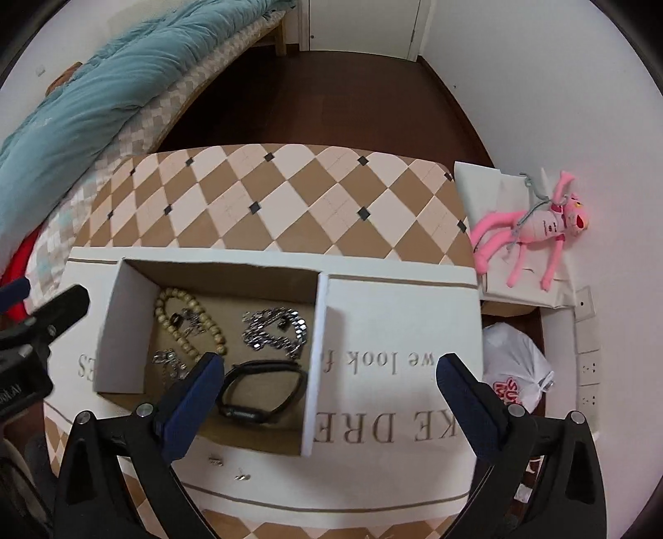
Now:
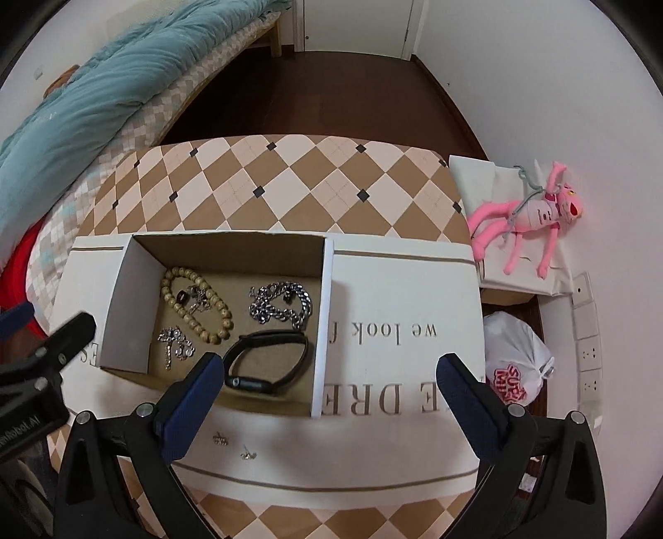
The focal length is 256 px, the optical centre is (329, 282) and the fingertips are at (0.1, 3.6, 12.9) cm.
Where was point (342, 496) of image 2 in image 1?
[333, 516]
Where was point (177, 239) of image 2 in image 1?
[168, 265]
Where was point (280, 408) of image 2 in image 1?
[272, 436]
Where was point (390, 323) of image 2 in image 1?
[387, 352]
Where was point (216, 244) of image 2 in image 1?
[208, 270]
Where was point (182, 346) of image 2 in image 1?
[176, 369]
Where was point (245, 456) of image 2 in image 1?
[240, 477]
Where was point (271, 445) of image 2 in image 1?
[264, 469]
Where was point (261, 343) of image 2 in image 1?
[254, 371]
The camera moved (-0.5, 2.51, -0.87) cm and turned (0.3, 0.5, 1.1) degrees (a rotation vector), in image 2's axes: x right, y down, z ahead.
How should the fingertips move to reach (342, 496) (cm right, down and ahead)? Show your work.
In image 1: (333, 516)
Lens distortion: too large to triangulate
Estimated depth: about 16.7 cm
Right of the camera: about 1.2 cm
Down from the camera: about 18.9 cm
Offset = (right, down, depth) - fingertips = (1.2, 18.9, 16.7) - (0.1, 3.6, 12.9) = (1.1, 15.3, 3.8) cm
Between the fingers? no
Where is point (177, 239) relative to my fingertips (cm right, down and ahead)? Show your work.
In image 1: (168, 265)
Lens distortion: too large to triangulate
Estimated depth: about 18.2 cm
Right of the camera: about -12.5 cm
Down from the camera: about -3.5 cm
Offset = (right, down, depth) - fingertips = (-12.5, -3.5, 18.2) - (0.1, 3.6, 12.9) = (-12.6, -7.1, 5.3) cm
Between the fingers? no
